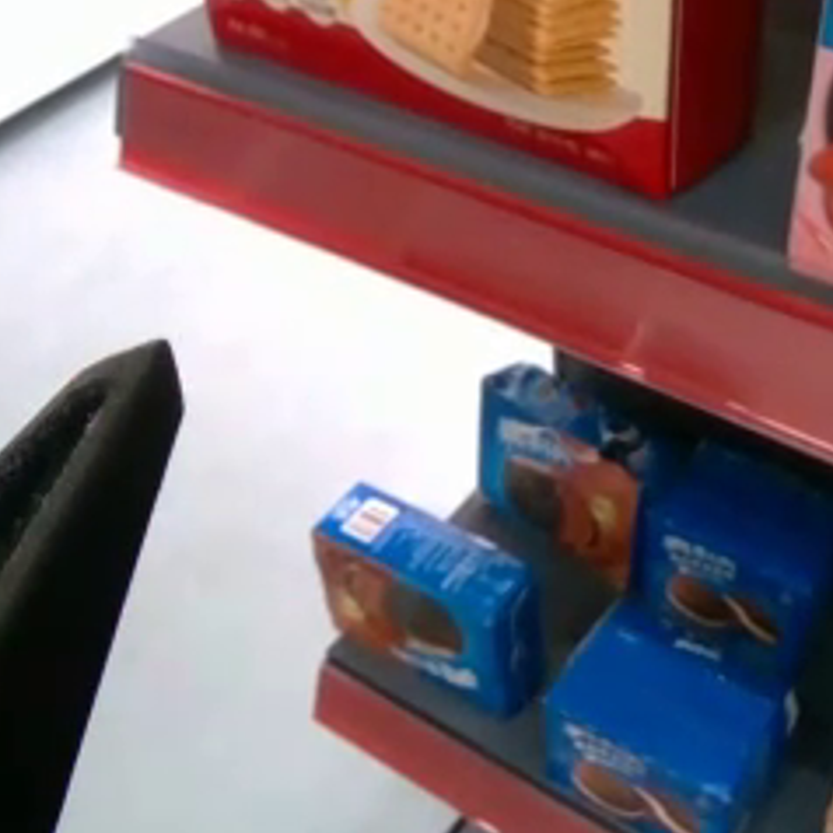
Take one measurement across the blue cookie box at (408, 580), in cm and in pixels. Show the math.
Real span ~ 14.8 cm
Edge pixels: (315, 528), (541, 655)
Apparent span = sqrt((541 - 315)**2 + (655 - 528)**2) = 259 px
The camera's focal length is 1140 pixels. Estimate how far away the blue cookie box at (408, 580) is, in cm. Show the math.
Depth = focal length * real span / apparent span = 1140 * 14.8 / 259 = 65.1 cm
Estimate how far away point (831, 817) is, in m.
0.560
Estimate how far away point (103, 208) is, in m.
1.825
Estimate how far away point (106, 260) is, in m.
1.736
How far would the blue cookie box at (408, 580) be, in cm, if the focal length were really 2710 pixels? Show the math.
Depth = focal length * real span / apparent span = 2710 * 14.8 / 259 = 154.9 cm
